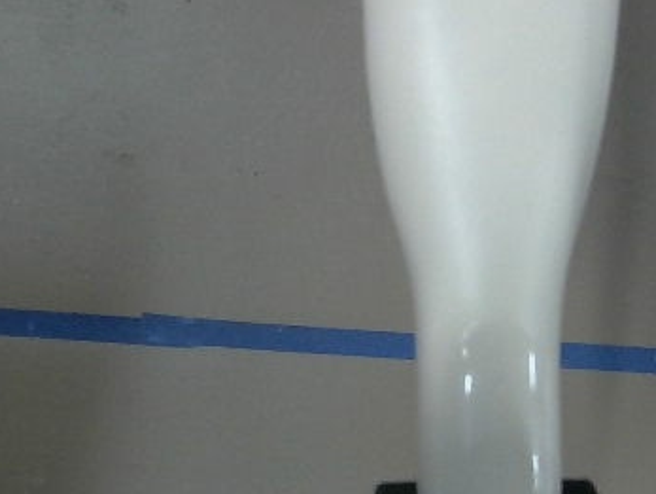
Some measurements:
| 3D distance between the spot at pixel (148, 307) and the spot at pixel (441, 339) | 18 cm |
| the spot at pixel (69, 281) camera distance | 29 cm |
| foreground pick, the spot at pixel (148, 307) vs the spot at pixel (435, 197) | the spot at pixel (435, 197) |
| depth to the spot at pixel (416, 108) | 12 cm |
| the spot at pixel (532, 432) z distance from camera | 13 cm |
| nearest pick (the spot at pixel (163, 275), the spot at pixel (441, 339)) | the spot at pixel (441, 339) |
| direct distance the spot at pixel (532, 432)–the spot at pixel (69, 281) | 20 cm |
